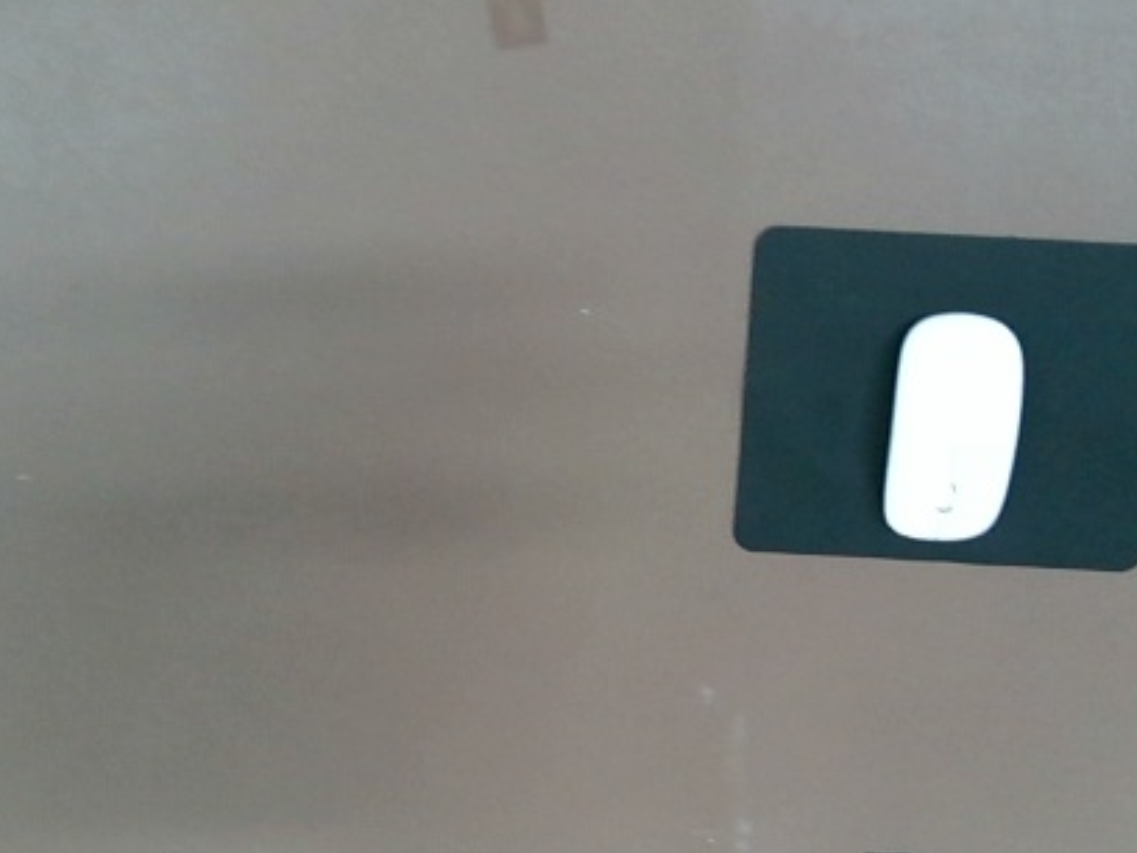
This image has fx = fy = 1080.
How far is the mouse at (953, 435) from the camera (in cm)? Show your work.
Physical size ≈ 11.4 cm
Opposite edges: (942, 539), (968, 312)
Size in the image = √((968 − 942)² + (539 − 312)²) = 228 px
Distance = focal length × physical size / size in the image = 1080 × 11.4 / 228 = 54.0 cm
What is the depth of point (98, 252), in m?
0.525
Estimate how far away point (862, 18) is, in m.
0.472
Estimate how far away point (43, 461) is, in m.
0.563
